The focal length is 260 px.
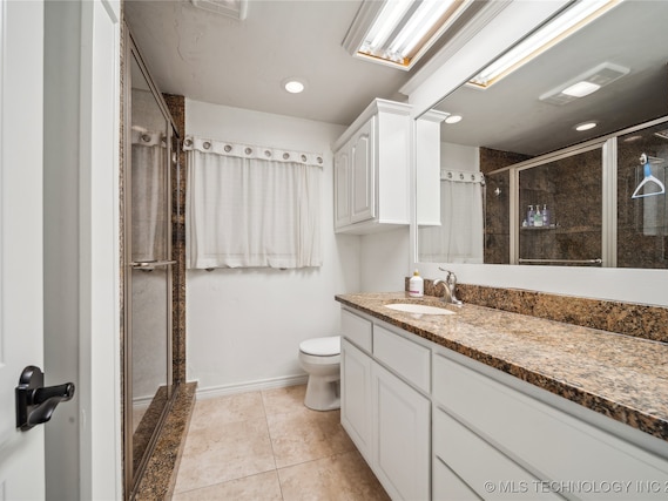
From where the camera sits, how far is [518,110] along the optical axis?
1.25 m

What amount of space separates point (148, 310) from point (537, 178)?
195cm

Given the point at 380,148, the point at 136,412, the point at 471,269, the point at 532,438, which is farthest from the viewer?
the point at 380,148

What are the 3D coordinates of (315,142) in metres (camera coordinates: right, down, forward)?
(-0.18, -0.99, 2.42)

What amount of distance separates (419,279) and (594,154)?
38.8 inches

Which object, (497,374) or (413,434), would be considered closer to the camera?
(497,374)

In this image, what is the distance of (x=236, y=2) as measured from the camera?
4.13ft

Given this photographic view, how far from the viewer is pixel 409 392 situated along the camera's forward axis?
1011 mm

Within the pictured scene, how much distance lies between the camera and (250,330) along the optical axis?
2.22 m

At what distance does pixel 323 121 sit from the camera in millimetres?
2441

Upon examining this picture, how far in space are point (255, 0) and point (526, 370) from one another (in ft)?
5.94

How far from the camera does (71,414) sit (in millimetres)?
650

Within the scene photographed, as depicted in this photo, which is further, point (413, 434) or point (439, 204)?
point (439, 204)

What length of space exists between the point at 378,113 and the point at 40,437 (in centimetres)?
201

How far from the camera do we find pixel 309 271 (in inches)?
94.8

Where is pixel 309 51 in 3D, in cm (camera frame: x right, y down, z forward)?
(-15, -121, 159)

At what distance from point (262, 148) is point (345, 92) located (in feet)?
2.61

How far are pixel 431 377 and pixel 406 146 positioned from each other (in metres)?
1.51

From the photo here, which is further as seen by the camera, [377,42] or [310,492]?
[377,42]

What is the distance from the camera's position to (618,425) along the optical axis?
1.65ft

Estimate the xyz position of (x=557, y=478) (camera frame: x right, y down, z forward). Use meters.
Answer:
(0.46, 0.47, 0.57)

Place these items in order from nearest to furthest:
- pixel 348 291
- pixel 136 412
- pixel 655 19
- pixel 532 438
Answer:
pixel 532 438
pixel 655 19
pixel 136 412
pixel 348 291

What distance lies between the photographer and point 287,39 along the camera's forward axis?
151 centimetres
